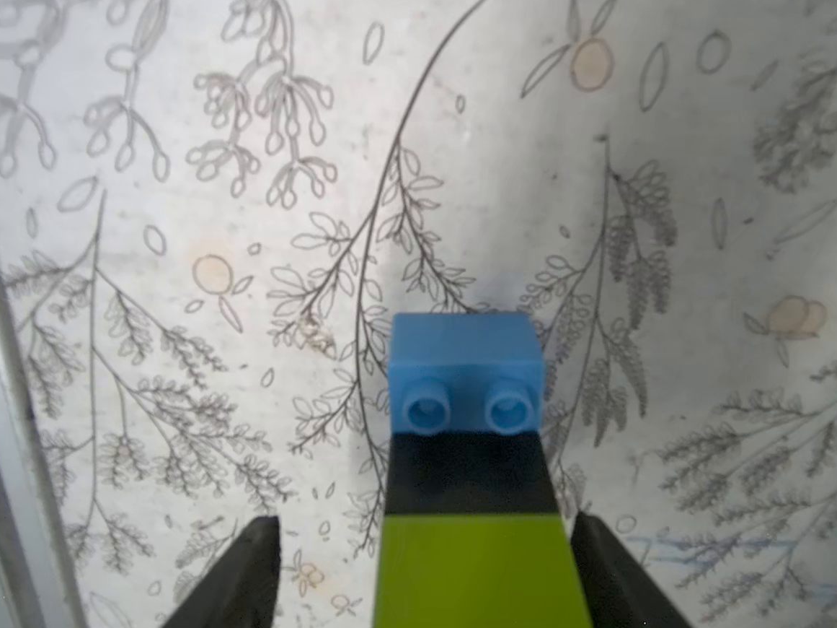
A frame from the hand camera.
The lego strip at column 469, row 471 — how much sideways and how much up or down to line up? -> Right: 0.8 cm and up: 1.4 cm
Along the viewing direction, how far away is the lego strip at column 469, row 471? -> Roughly 9.3 cm
